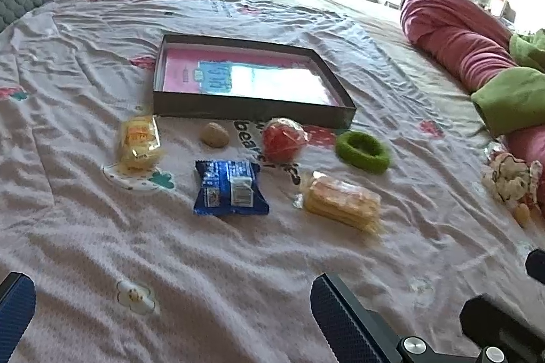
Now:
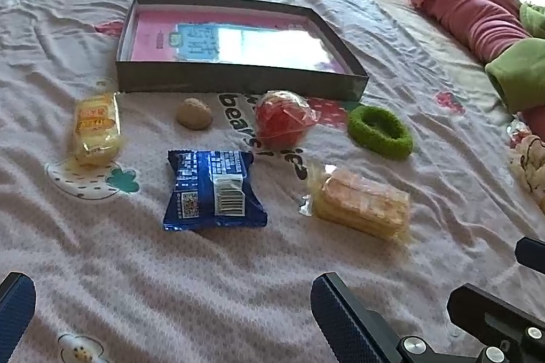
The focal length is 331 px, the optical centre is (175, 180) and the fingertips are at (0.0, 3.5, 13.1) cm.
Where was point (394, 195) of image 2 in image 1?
[367, 195]
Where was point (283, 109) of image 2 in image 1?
[283, 131]
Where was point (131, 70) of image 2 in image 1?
[163, 98]
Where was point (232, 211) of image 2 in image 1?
[244, 203]
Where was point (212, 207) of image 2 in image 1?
[229, 199]
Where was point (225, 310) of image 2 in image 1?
[239, 266]
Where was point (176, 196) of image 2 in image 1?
[203, 191]
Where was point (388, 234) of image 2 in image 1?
[362, 224]
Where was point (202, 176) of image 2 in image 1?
[222, 178]
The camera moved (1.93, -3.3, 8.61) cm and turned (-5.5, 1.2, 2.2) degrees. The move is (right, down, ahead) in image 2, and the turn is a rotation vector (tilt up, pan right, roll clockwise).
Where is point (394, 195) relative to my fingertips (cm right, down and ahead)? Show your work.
In image 1: (367, 195)
Lens distortion: large, but it has little effect on this depth
With the camera's turn undone = (367, 195) rotated by (5.5, -1.2, -2.2) degrees = (358, 156)
Shift in y = 156 - 195 = -39 px
Pixels from centre = 156 - 180 = -24 px
Depth = (focal length × move down - pixels from centre × move ahead) / shift = (331 × (-3.3) - (-24) × 8.61) / (-39) = (-1092.3 - (-206.64)) / (-39) = -885.66 / (-39) = 22.7 cm
Right of the camera ≈ 17.9 cm
Down from the camera ≈ 1.3 cm
Offset = (right, down, depth) - fingertips = (17.9, 1.3, 22.7) - (0.0, 3.5, 13.1) = (17.9, -2.2, 9.6) cm
Would the fingertips close on that exact spot? no
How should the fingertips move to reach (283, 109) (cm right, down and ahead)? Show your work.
In image 1: (283, 131)
Lens distortion: too large to triangulate
Depth by eye ≈ 26.3 cm
Right of the camera ≈ 9.0 cm
Down from the camera ≈ -6.0 cm
Offset = (right, down, depth) - fingertips = (9.0, -6.0, 26.3) - (0.0, 3.5, 13.1) = (9.0, -9.5, 13.2) cm
Would the fingertips close on that exact spot? no
